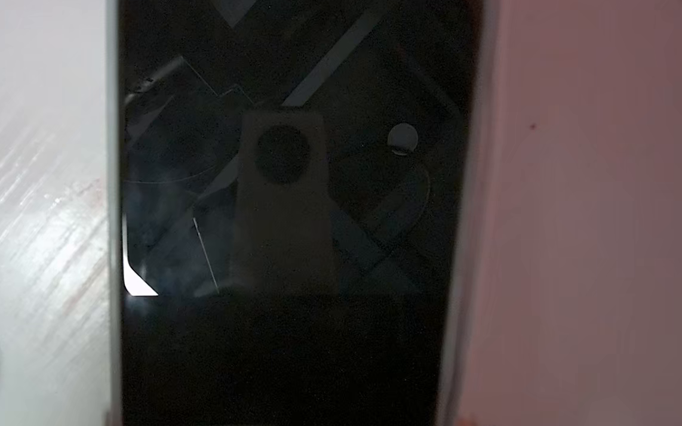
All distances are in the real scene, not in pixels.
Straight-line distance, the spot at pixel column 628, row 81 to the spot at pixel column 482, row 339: 6 centimetres.
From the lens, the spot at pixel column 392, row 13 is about 9 centimetres away.
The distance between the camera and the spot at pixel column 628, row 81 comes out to 10 centimetres.
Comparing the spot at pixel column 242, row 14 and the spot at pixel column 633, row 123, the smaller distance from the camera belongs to the spot at pixel column 242, row 14.
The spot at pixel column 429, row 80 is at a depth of 9 centimetres.
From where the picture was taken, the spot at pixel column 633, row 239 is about 11 centimetres away.
